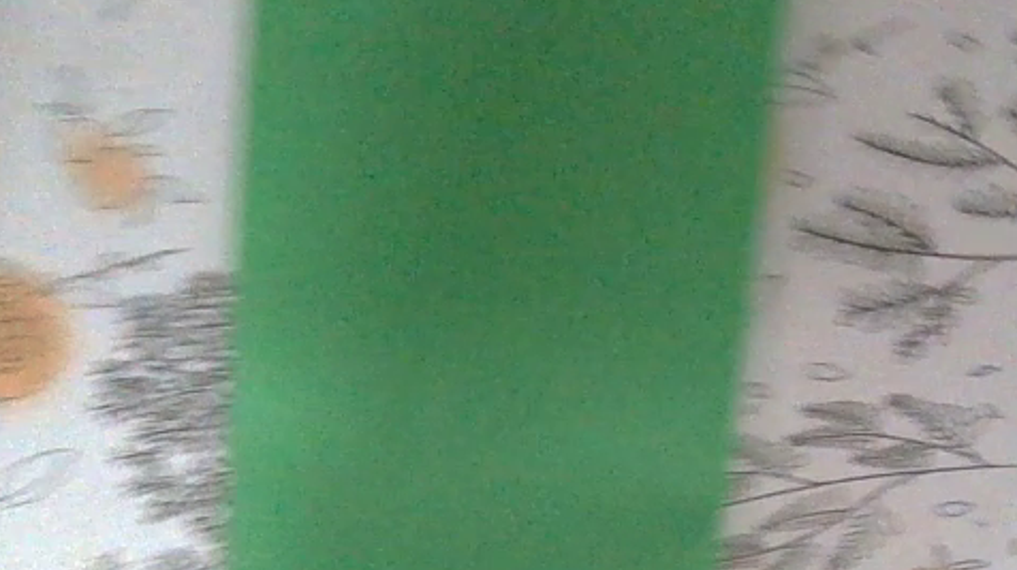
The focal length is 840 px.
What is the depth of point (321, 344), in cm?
16.7
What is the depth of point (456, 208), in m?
0.16
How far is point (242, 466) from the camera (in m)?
0.17
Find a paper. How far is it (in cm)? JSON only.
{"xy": [503, 342], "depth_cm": 16.4}
